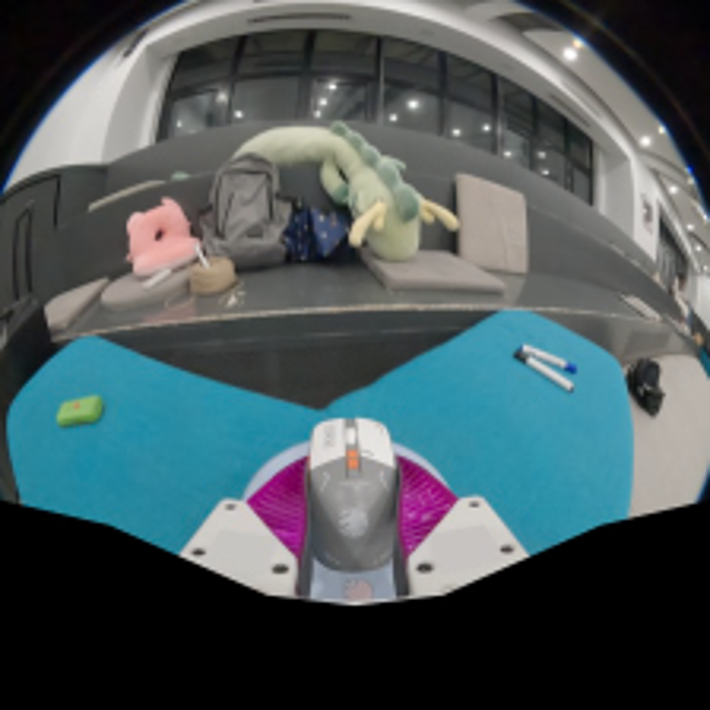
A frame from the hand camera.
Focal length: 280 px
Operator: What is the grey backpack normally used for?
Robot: It is used for carrying belongings on your back.
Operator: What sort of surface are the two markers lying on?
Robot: A flat blue surface
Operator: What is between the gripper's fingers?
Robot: A grey and white computer mouse
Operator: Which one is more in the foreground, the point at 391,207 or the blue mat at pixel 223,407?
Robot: blue mat at pixel 223,407
